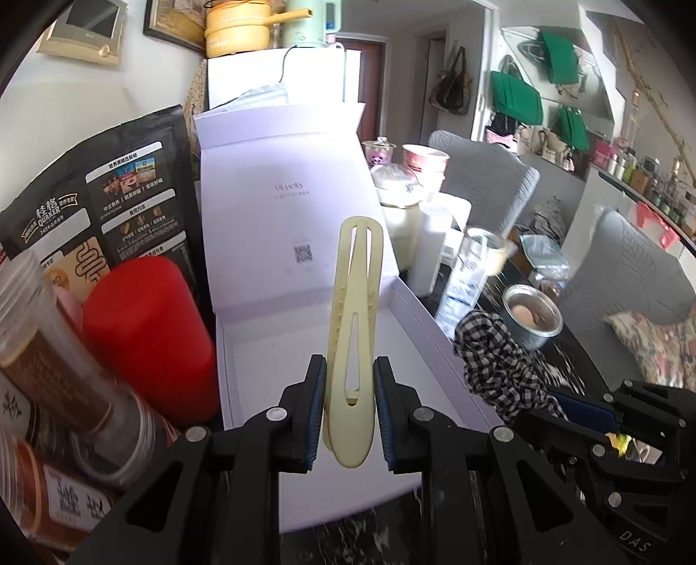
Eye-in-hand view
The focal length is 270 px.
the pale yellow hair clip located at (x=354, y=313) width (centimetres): 2.0
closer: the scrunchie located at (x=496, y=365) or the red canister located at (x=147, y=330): scrunchie
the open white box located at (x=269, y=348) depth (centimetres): 30.1
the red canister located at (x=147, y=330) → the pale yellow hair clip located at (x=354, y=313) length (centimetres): 14.1
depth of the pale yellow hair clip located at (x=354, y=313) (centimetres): 12.0
